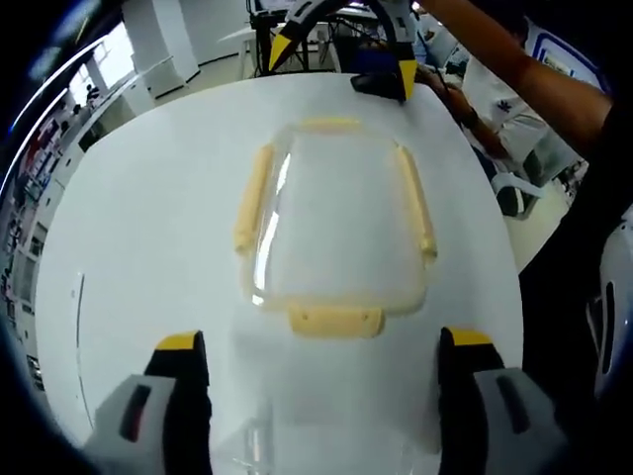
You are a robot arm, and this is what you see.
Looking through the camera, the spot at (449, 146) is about 22 cm away.
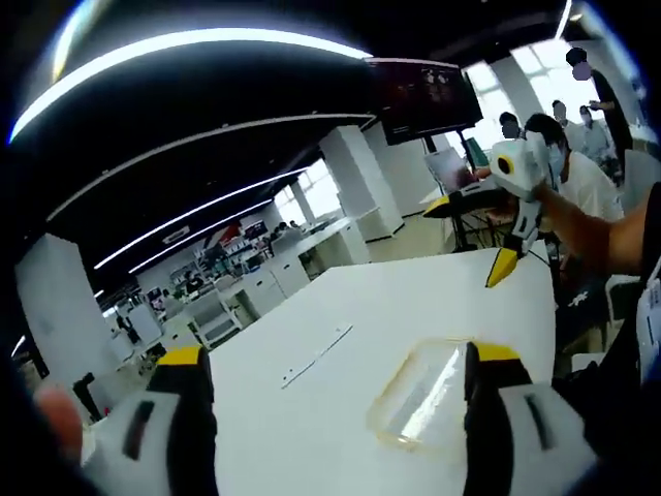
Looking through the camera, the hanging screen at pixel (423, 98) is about 67 cm away.
